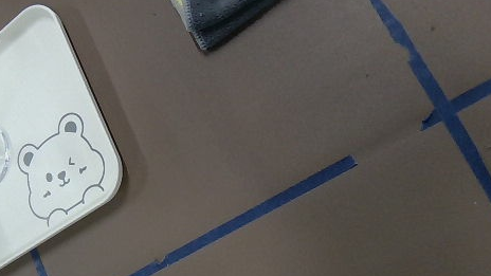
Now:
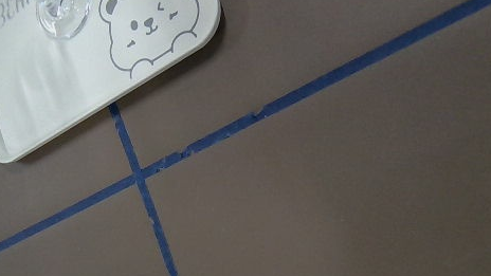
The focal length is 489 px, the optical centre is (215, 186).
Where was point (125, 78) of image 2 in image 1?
[43, 226]
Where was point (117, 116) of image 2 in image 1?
[38, 261]
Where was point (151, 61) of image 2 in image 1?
[66, 211]
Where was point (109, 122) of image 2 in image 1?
[31, 266]
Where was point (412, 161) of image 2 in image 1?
out of view
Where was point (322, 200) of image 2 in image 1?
out of view
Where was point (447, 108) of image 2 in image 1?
[319, 261]
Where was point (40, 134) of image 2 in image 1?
out of view
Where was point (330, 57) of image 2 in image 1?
[219, 212]
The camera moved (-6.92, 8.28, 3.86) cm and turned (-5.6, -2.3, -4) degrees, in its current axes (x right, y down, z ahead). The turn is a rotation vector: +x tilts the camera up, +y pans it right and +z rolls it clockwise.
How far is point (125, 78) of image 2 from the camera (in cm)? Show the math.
Match in image 1: (43, 226)
Lens distortion: small
Corrected for the turn = (43, 226) rotated by (5.6, 2.3, 4) degrees = (64, 167)
Parallax in y = 167 - 78 = 89 px
Pixels from centre = 167 - 186 = -19 px
Depth = (focal length · move down - pixels from centre · move ahead) / parallax = (489 · 8.28 - (-19) · 3.86) / 89 = (4048.92 - (-73.34)) / 89 = 4122.26 / 89 = 46.3 cm
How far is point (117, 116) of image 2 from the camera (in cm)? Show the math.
Match in image 1: (38, 261)
Lens distortion: small
Corrected for the turn = (38, 261) rotated by (5.6, 2.3, 4) degrees = (58, 200)
Parallax in y = 200 - 116 = 84 px
Pixels from centre = 200 - 186 = 14 px
Depth = (focal length · move down - pixels from centre · move ahead) / parallax = (489 · 8.28 - 14 · 3.86) / 84 = (4048.92 - 54.04) / 84 = 3994.88 / 84 = 47.6 cm
